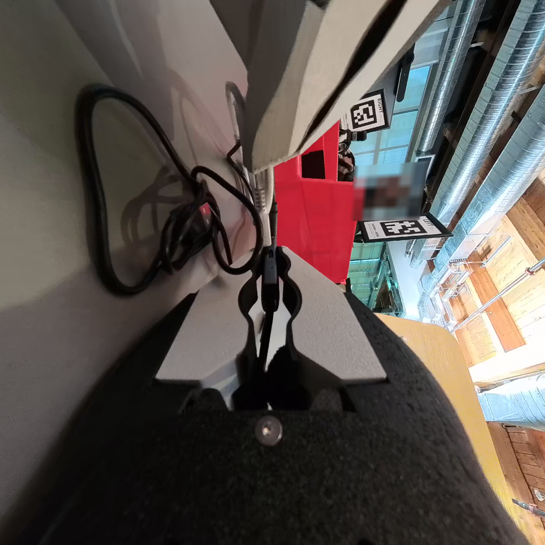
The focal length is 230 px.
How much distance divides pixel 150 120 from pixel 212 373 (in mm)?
99

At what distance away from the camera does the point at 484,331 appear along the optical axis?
4.099 metres

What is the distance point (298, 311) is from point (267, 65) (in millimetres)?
76

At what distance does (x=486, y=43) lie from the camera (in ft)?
10.585

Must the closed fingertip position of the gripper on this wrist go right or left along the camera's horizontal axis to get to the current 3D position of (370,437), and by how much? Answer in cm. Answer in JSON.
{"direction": "right", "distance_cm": 2.1}

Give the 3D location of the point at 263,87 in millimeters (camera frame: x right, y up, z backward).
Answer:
(-3, 54, -67)

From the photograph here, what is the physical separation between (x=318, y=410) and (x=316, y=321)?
0.031 m

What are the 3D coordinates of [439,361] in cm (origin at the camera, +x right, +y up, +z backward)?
(30.5, -16.2, -41.6)

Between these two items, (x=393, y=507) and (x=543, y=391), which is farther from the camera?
(x=543, y=391)

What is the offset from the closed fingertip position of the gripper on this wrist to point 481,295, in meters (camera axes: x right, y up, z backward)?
(3.460, -0.398, -3.631)

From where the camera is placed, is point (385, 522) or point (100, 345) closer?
point (385, 522)

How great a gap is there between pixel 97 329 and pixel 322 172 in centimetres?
38.7

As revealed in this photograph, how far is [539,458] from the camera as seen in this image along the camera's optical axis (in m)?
2.791

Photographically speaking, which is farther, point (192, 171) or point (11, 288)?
point (192, 171)

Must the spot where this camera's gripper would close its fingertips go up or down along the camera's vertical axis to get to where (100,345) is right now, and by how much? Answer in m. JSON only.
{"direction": "down", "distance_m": 0.037}

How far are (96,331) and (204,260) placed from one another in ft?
0.227

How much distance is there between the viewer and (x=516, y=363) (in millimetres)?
2741

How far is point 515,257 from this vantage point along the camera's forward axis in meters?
3.360

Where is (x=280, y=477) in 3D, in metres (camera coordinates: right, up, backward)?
(0.001, -0.039, -0.043)

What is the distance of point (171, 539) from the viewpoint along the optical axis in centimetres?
3.7

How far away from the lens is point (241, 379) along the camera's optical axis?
73 millimetres

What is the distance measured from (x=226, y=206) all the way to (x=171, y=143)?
0.204 feet

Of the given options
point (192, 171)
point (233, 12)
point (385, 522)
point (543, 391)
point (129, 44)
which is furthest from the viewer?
point (543, 391)

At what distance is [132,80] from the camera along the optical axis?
8.8 centimetres

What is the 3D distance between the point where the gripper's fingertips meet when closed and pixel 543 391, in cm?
334.1

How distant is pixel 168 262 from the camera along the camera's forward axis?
8.6cm

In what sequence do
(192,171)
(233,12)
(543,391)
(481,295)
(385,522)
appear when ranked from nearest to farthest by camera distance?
1. (385,522)
2. (233,12)
3. (192,171)
4. (543,391)
5. (481,295)
